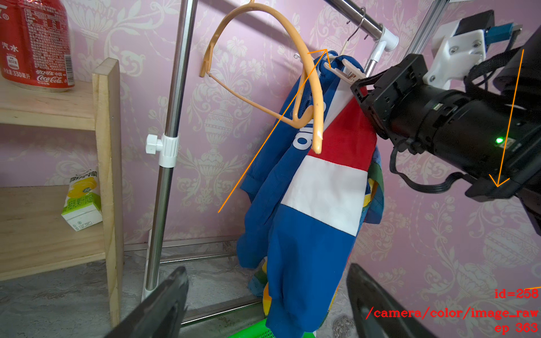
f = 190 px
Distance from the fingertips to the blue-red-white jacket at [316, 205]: 20.9 cm.
